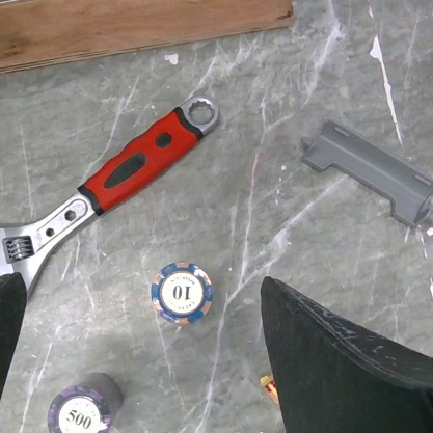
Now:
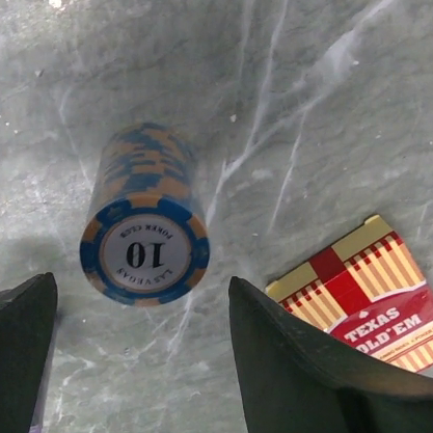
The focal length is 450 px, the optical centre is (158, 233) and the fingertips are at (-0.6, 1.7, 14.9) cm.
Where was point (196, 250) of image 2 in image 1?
[206, 291]
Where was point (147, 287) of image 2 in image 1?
[182, 311]
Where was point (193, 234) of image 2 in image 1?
[204, 282]
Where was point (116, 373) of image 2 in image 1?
out of view
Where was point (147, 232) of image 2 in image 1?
[183, 280]
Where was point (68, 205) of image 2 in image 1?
[139, 314]
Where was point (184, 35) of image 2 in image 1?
[204, 229]
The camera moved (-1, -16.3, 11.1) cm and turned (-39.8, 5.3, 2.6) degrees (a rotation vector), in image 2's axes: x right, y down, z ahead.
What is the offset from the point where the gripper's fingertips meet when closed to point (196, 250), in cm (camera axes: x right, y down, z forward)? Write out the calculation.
Match in image 1: (206, 291)
Lens distortion: small
Corrected for the turn = (206, 291) rotated by (39.8, -5.3, -2.6) degrees = (162, -54)
Shift in y = -54 - 250 = -304 px
Pixels from centre = -54 - 233 = -287 px
Depth = (focal length * move down - pixels from centre * move ahead) / shift = (450 * (-16.3) - (-287) * 11.1) / (-304) = (-7335 - (-3185.7)) / (-304) = -4149.3 / (-304) = 13.6 cm
Right of the camera = (x - centre x) * depth / focal length = (196 - 158) * 13.6 / 450 = 1.1 cm
Down from the camera = (y - centre y) * depth / focal length = (250 - 233) * 13.6 / 450 = 0.5 cm
Offset = (right, down, depth) - fingertips = (1.1, 0.5, 13.6) - (-0.6, 1.7, 14.9) = (1.7, -1.2, -1.3) cm
If I closed now, would that point be between the fingertips? maybe
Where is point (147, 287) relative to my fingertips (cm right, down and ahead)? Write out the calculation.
Match in image 1: (182, 311)
Lens distortion: small
Corrected for the turn = (182, 311) rotated by (39.8, -5.3, -2.6) degrees = (135, -27)
Shift in y = -27 - 287 = -314 px
Pixels from centre = -27 - 233 = -260 px
Depth = (focal length * move down - pixels from centre * move ahead) / shift = (450 * (-16.3) - (-260) * 11.1) / (-314) = (-7335 - (-2886)) / (-314) = -4449 / (-314) = 14.2 cm
Right of the camera = (x - centre x) * depth / focal length = (147 - 158) * 14.2 / 450 = -0.3 cm
Down from the camera = (y - centre y) * depth / focal length = (287 - 233) * 14.2 / 450 = 1.7 cm
Offset = (right, down, depth) - fingertips = (-0.3, 1.7, 14.2) - (-0.6, 1.7, 14.9) = (0.3, 0.0, -0.7) cm
If I closed now, would that point be between the fingertips? yes
